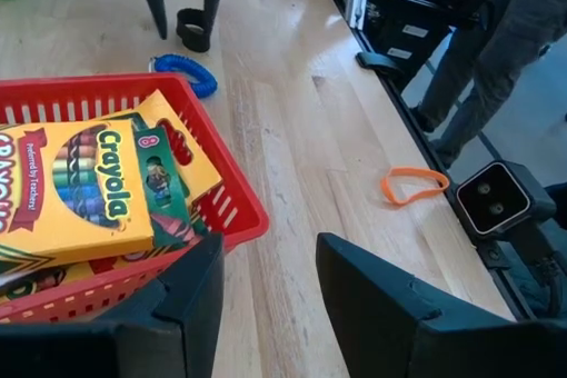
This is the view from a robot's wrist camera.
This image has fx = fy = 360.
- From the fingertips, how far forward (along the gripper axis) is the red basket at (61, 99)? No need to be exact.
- I'd say 4 inches.
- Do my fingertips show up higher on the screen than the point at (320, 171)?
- No.
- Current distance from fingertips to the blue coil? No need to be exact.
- 9 inches away.
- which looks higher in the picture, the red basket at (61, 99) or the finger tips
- The red basket at (61, 99) is higher in the picture.
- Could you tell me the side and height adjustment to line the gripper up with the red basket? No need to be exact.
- 4 inches to the left and 1 inch up to line up with the red basket.
